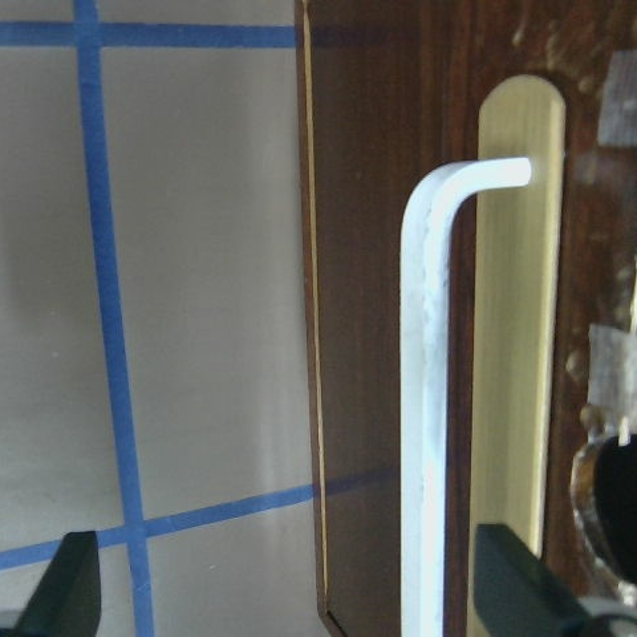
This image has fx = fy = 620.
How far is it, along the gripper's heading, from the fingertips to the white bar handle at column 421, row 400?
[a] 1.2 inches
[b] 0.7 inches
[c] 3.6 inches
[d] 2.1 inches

[b] 0.7 inches

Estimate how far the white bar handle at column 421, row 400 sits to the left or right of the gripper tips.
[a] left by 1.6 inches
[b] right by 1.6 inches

[b] right by 1.6 inches

